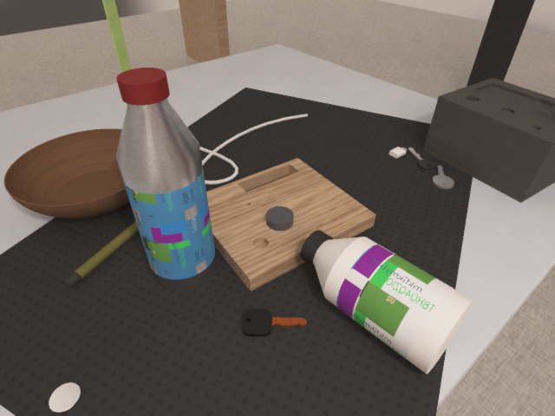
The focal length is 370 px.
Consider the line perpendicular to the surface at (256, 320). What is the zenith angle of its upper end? ~0 deg.
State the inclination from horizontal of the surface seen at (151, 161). ~65 deg.
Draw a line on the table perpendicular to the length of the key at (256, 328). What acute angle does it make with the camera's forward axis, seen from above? ~1 deg.
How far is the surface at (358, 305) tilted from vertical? ~15 deg.
